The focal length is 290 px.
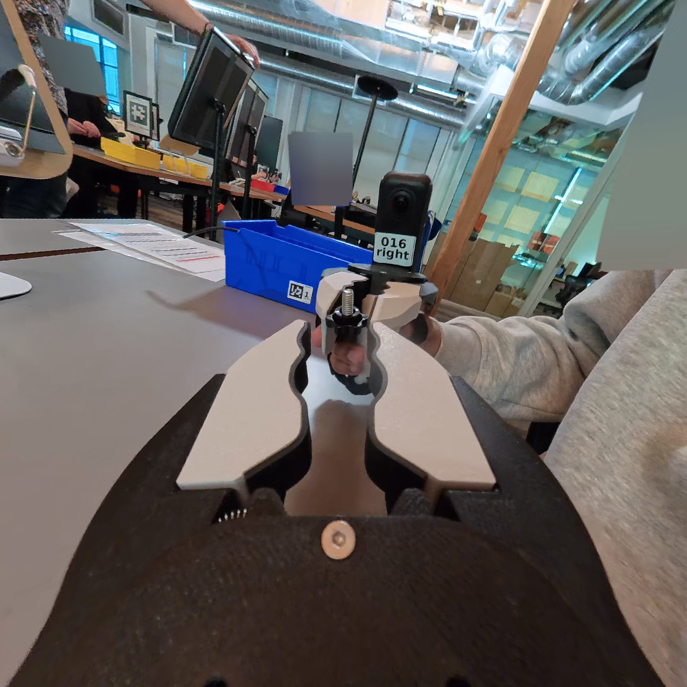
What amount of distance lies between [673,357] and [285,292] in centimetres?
43.9

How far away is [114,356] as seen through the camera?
265 mm

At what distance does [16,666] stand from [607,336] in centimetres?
45.6

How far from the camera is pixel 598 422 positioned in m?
0.208

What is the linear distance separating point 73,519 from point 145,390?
4.19 inches

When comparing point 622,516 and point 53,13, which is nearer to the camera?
point 622,516

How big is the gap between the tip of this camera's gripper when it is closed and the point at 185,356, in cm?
22.0

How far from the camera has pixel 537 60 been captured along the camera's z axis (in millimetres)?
2119

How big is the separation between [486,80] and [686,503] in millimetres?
5576

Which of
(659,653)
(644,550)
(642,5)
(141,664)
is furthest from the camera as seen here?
(642,5)

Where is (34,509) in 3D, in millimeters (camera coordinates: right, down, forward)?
(-159, 85, 148)

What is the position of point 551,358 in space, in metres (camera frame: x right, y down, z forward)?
(0.235, 0.017, 0.327)

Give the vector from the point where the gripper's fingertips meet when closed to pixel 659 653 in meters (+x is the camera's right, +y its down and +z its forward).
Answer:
(0.164, 0.169, 0.004)

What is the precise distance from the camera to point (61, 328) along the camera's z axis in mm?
279

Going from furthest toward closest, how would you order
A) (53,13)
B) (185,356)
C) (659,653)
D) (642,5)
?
1. (642,5)
2. (53,13)
3. (185,356)
4. (659,653)

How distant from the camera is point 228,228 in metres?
0.440

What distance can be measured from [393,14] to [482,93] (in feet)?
4.749

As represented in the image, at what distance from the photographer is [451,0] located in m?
3.138

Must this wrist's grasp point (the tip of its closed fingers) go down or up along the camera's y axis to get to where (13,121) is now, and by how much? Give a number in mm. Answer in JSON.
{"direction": "up", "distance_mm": 192}

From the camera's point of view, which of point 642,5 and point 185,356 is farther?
point 642,5

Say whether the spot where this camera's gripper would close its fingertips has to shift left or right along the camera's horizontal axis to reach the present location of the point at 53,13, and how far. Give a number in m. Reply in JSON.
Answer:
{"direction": "left", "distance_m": 1.499}

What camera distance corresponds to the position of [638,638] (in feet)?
0.514

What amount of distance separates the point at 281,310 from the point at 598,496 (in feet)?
1.372

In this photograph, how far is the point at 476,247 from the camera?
13.321ft

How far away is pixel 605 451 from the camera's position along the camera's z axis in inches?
7.84

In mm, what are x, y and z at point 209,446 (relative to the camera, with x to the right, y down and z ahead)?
(-33, 25, 71)

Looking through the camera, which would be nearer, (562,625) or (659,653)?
(562,625)
